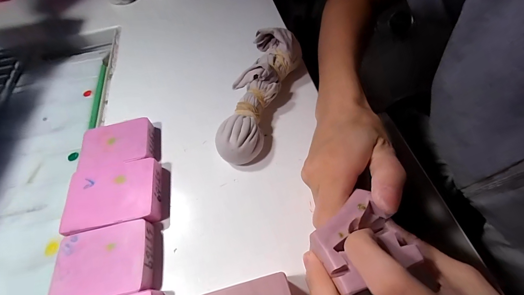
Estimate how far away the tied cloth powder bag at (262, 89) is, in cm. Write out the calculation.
Opposite edges: (286, 29), (227, 162)
Physical size ≈ 15.5 cm
Apparent size = sqrt((286 - 227)^2 + (162 - 29)^2) = 145 px
Focal length ≈ 250 px
Distance from the camera = focal length * physical size / apparent size = 250 * 15.5 / 145 = 26.7 cm
